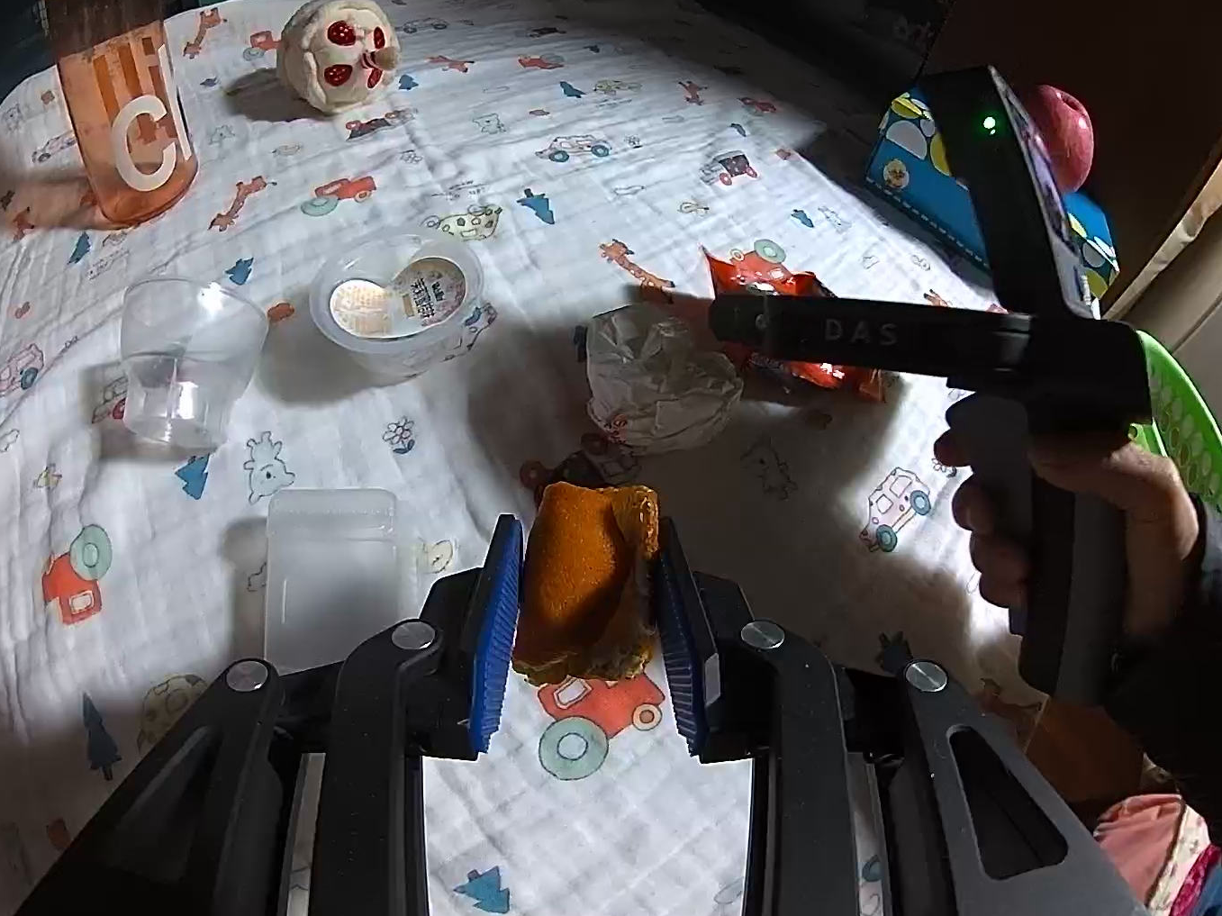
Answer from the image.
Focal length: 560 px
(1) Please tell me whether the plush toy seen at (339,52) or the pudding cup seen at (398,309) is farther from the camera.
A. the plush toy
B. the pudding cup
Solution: A.
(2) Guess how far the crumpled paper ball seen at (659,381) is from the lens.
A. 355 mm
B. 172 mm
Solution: B.
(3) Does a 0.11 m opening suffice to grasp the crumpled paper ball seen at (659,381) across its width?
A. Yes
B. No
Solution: A.
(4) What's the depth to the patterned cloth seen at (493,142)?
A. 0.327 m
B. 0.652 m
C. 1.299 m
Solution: A.
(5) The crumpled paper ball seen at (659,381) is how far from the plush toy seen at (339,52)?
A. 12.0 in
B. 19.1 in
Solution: A.
